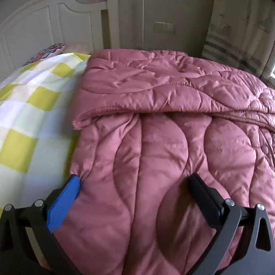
At what distance from the camera does the patterned pillow at (49, 52) appear? Answer: About 561 mm.
Based on this photo, what's the distance between the patterned pillow at (49, 52) and the pink quilted comforter at (176, 131)? Answer: About 907 mm.
Give me the depth of the pink quilted comforter at (176, 131). Answer: About 131 mm.
